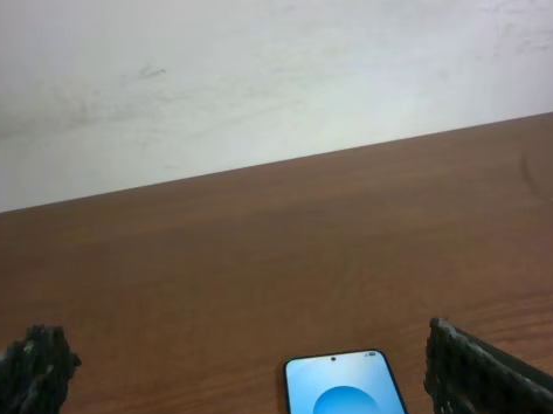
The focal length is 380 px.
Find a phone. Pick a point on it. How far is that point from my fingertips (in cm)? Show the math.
Where the fingertips would meet: at (247, 345), depth ~ 9.5 cm
Phone: at (341, 390), depth ~ 25.9 cm
Ahead = object depth - fingertip depth = 25.9 - 9.5 = 16.4 cm
Right of the fingertips ~ 6.3 cm
Down from the fingertips ~ 8.9 cm
Total distance = sqrt(ahead**2 + right**2 + down**2) = sqrt(16.4**2 + 6.3**2 + 8.9**2) = 19.7 cm
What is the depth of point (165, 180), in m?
0.619
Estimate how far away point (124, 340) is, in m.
0.334
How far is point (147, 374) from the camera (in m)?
0.300
